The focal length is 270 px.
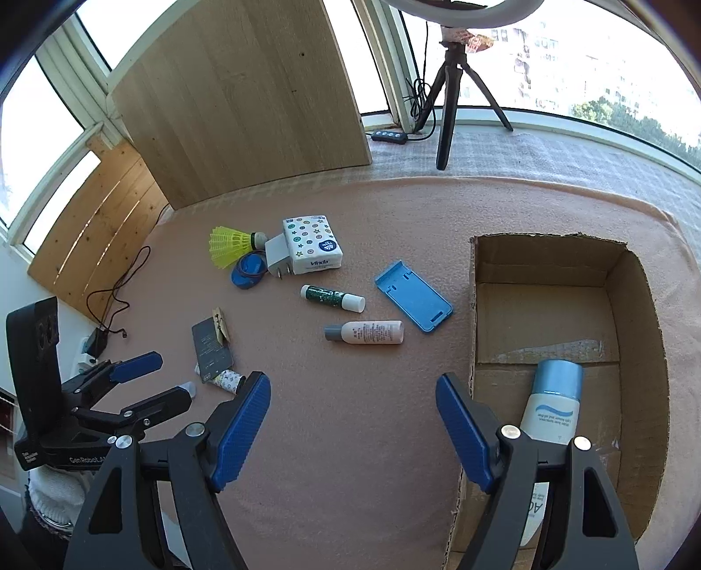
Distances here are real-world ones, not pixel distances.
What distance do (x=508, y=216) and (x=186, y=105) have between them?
577 millimetres

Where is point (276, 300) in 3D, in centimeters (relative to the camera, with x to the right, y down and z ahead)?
(-9.0, -0.5, 31.3)

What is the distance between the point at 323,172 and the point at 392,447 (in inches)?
16.40

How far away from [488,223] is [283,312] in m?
0.257

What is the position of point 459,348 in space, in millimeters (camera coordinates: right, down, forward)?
(94, 39, 222)

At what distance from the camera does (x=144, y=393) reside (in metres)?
0.317

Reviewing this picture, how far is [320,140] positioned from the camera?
1.234 ft

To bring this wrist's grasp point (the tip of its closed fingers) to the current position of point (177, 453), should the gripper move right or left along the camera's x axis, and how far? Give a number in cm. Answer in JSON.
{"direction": "left", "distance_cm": 5.3}

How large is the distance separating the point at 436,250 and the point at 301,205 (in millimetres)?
221

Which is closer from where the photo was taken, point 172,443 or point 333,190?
point 172,443

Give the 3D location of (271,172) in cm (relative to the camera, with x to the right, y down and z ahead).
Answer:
(-15.0, -24.5, 44.7)

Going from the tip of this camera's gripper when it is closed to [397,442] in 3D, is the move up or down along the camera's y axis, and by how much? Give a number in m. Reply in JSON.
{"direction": "down", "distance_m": 0.077}

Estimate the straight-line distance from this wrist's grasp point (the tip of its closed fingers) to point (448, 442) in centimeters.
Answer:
12.2

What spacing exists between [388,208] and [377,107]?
289 mm

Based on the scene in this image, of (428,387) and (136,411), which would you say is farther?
(428,387)

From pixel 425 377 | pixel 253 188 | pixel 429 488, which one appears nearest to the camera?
pixel 429 488

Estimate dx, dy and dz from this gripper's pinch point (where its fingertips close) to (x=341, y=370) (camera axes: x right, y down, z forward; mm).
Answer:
(-11, 25, 118)

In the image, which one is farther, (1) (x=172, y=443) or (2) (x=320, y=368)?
(2) (x=320, y=368)

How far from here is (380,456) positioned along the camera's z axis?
0.199 meters

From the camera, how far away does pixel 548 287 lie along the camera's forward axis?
0.210 m

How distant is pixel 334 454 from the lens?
0.211m

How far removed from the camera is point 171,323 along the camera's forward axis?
366 millimetres

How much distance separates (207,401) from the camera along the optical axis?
0.902ft

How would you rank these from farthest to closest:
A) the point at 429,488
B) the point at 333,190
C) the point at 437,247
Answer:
the point at 333,190
the point at 437,247
the point at 429,488

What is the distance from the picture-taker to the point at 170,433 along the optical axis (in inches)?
10.59

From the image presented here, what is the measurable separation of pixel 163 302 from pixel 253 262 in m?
0.224

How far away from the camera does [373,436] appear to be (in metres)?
0.209
